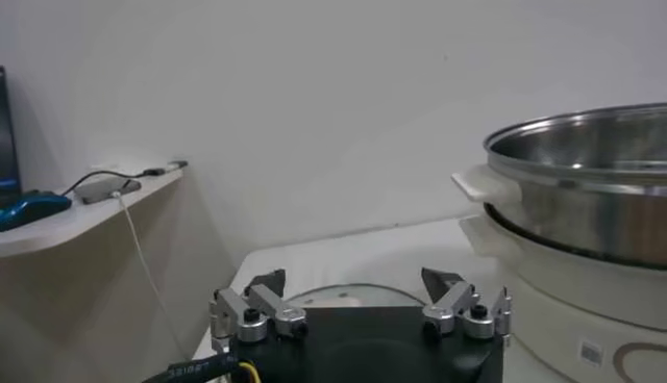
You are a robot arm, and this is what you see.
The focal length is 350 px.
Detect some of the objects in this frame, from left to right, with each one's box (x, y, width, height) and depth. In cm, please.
1. blue computer mouse: [0, 193, 72, 39], 45.7 cm
2. black monitor: [0, 66, 22, 135], 67.0 cm
3. white electric cooker: [194, 219, 375, 164], 62.1 cm
4. stainless steel steamer pot: [452, 103, 215, 166], 25.2 cm
5. white electric cooker: [461, 214, 206, 169], 29.0 cm

